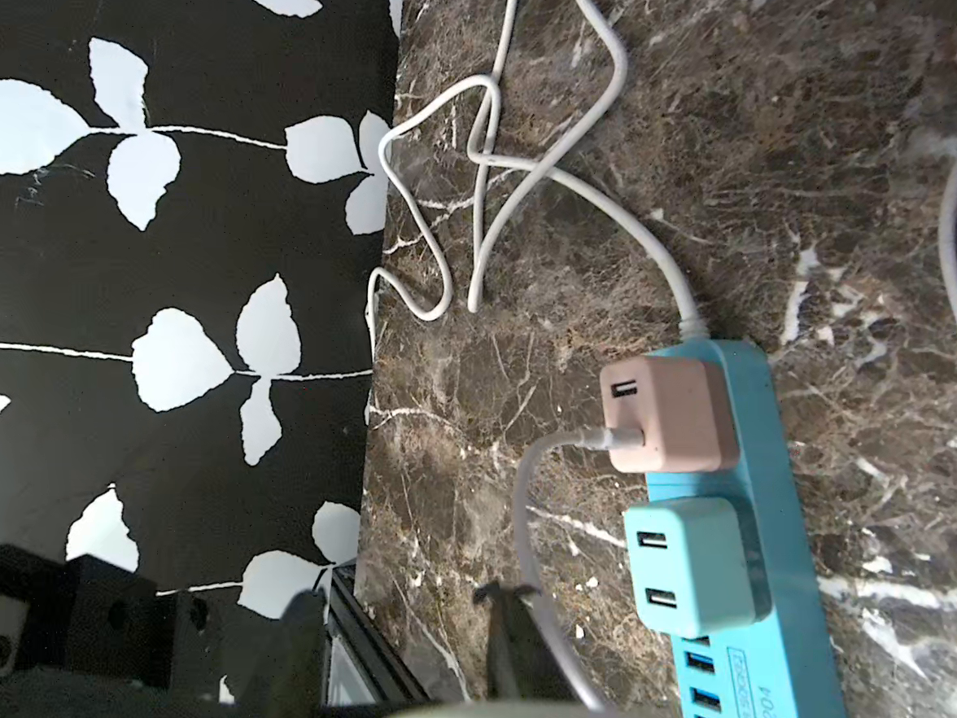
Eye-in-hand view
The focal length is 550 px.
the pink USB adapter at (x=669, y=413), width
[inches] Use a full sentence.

Side to side, the width of the pink USB adapter at (x=669, y=413) is about 1.9 in.

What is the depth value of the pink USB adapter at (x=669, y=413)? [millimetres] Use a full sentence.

The pink USB adapter at (x=669, y=413) is at a depth of 203 mm.

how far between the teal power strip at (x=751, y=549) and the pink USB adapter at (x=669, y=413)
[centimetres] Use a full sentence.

The distance of the teal power strip at (x=751, y=549) from the pink USB adapter at (x=669, y=413) is about 6.1 cm.

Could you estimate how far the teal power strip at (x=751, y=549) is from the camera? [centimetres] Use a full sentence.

From the lens, the teal power strip at (x=751, y=549) is about 20.9 cm away.

